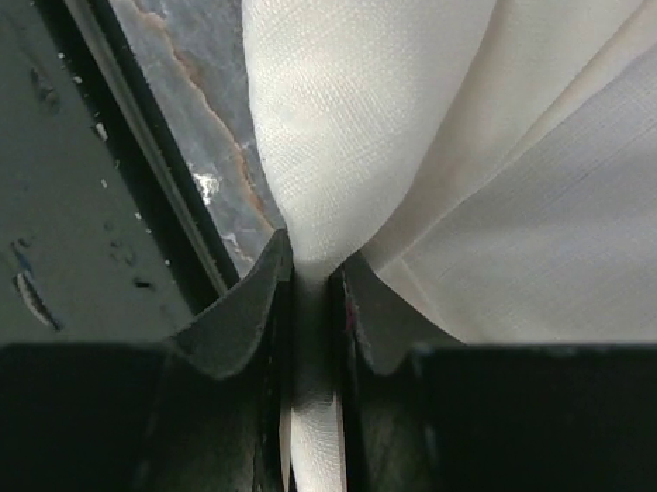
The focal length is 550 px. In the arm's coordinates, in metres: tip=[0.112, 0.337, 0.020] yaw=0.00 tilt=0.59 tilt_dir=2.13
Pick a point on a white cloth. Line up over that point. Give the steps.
White cloth: pixel (509, 30)
Where the gripper would land: (325, 229)
Gap right in the picture ≈ 0.044 m
Gap up in the picture ≈ 0.058 m
Picture right, in the arm's axes = (cos(yaw), sin(yaw)) = (cos(0.00), sin(0.00)) = (1.000, 0.000)
Picture up, in the arm's axes = (-sin(yaw), cos(yaw)) = (0.000, 1.000)
Move = gap right × picture right + gap up × picture up = 0.044 × (1.000, 0.000) + 0.058 × (0.000, 1.000) = (0.044, 0.058) m
New position = tip + move = (0.112, 0.337) + (0.044, 0.058) = (0.156, 0.395) m
Distance to move = √(0.044² + 0.058²) = 0.073 m
Lined up before the move (within 0.02 m)? 0.073 ≥ 0.02, so no
